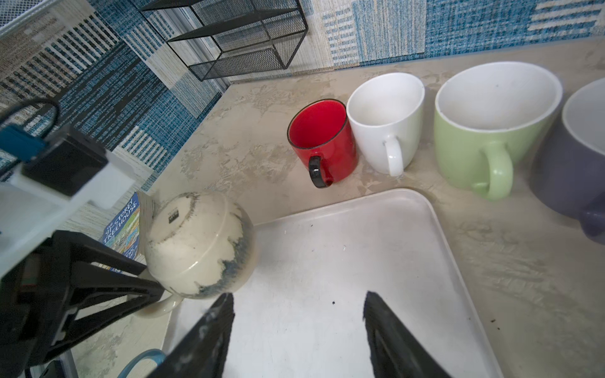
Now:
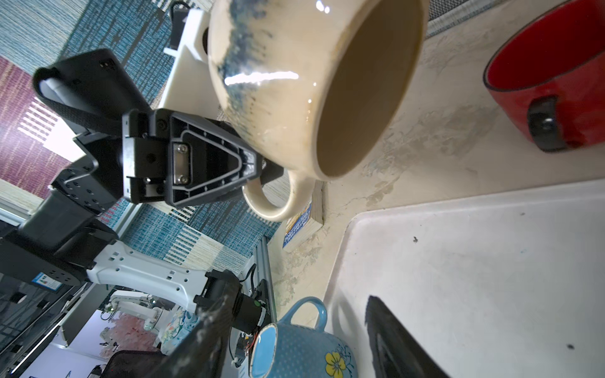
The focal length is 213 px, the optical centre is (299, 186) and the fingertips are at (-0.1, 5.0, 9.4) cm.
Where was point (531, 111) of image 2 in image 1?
[310, 163]
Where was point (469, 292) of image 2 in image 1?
[288, 287]
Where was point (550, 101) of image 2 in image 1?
[317, 159]
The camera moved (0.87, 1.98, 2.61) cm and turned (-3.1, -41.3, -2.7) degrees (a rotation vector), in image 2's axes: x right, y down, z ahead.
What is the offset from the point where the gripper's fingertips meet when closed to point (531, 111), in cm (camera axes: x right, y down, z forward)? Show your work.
Match in image 1: (310, 163)
Lens distortion: small, but non-square pixels can throw off triangulation
Depth ≈ 16.5 cm
Right of the camera ≈ 18.1 cm
Down from the camera ≈ -5.4 cm
From the fingertips = (right, down, depth) − fingertips = (18.1, -5.4, 16.5) − (-0.1, 5.0, 9.4) = (18.2, -10.4, 7.1) cm
If I closed now, would that point be between the fingertips? no
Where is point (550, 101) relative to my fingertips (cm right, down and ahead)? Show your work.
Match in image 1: (317, 159)
Lens distortion: small
Without the rotation = (317, 159) rotated by (3.1, 41.3, 2.7) degrees = (525, 138)
Parallax in y = 138 − 101 = 37 px
Pixels from centre = 138 − 186 = -48 px
Depth = (focal length × move down − pixels from centre × move ahead) / parallax = (213 × 1.98 − (-48) × 2.61) / 37 = (421.74 − (-125.28)) / 37 = 547.02 / 37 = 14.8 cm
Right of the camera ≈ 17.5 cm
Down from the camera ≈ -5.5 cm
From the fingertips = (right, down, depth) − fingertips = (17.5, -5.5, 14.8) − (-0.1, 5.0, 9.4) = (17.6, -10.5, 5.4) cm
If I closed now, would that point be between the fingertips? no
